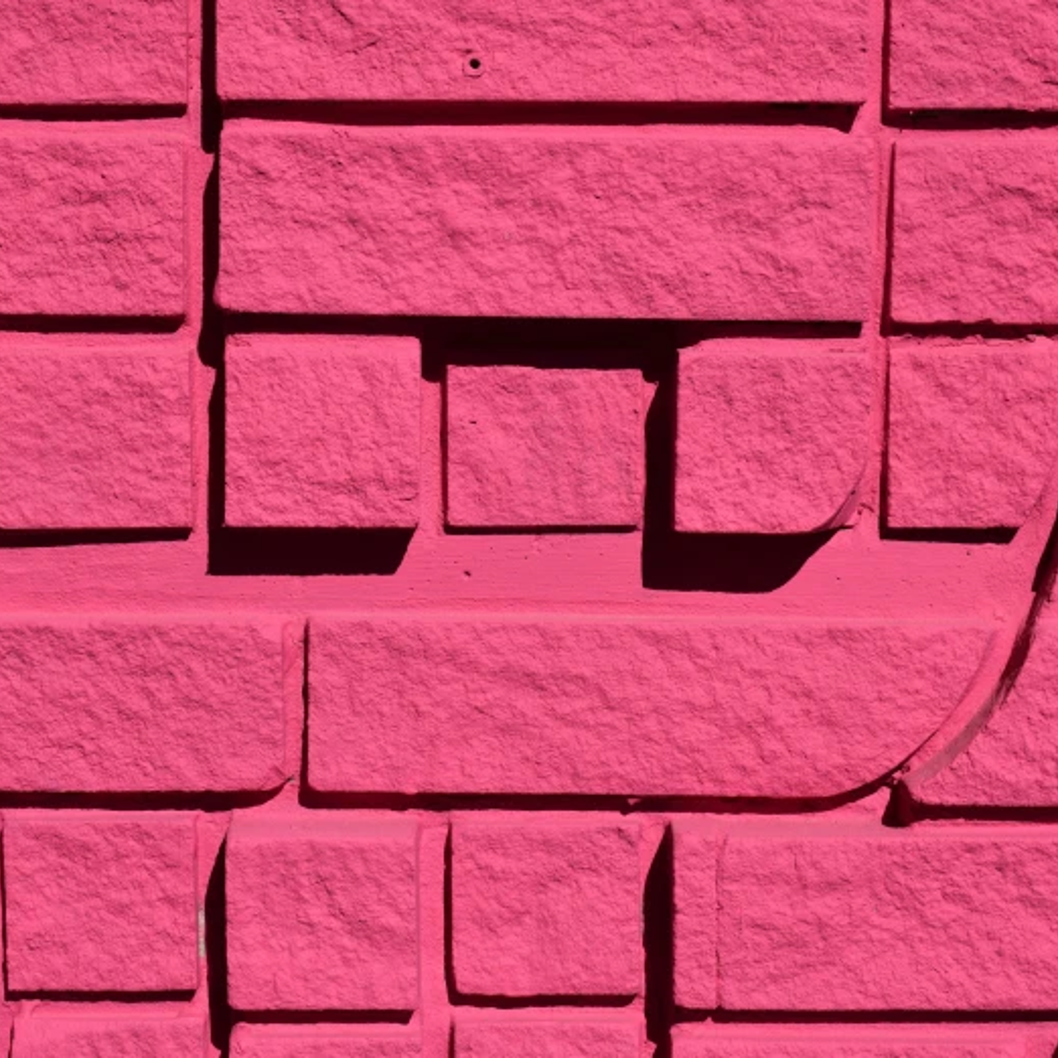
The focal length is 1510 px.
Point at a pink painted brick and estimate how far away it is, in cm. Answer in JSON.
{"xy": [623, 706], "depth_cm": 71.3}
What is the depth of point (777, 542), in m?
0.717
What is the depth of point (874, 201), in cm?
69.9
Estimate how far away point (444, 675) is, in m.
0.712
